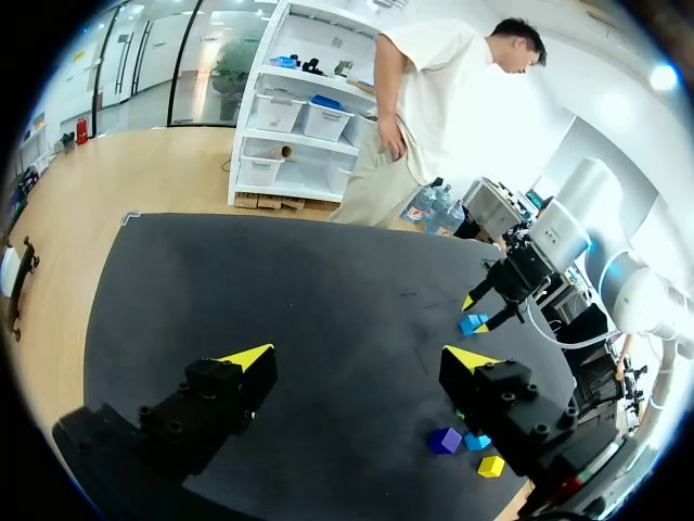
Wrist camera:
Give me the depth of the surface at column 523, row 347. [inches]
18.2
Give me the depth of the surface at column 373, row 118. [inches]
54.0
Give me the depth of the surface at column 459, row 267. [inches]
22.4
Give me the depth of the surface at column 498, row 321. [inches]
14.1
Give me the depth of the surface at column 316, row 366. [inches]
10.3
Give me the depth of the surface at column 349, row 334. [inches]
12.3
